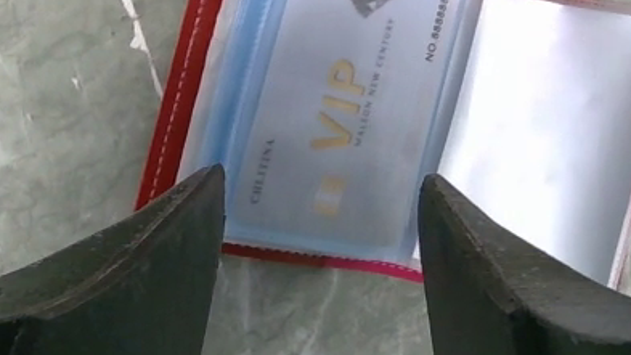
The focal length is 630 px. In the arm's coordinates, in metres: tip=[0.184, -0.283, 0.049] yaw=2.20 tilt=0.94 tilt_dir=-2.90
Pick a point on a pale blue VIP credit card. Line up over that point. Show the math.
Pale blue VIP credit card: pixel (331, 156)
Going straight down, the gripper lands at: (279, 172)
Error right in the picture ≈ 0.015 m
Error up in the picture ≈ 0.004 m
Picture right, in the arm's axes = (cos(yaw), sin(yaw)) = (cos(2.20), sin(2.20)) = (-0.589, 0.808)
Picture up, in the arm's axes = (-sin(yaw), cos(yaw)) = (-0.808, -0.589)
Move = error right · picture right + error up · picture up = 0.015 · (-0.589, 0.808) + 0.004 · (-0.808, -0.589) = (-0.012, 0.010) m
New position = tip + move = (0.184, -0.283) + (-0.012, 0.010) = (0.172, -0.273) m
Distance to move = √((-0.012)² + 0.010²) = 0.016 m
Lined up before moving (within 0.02 m)? 0.016 < 0.02, so yes
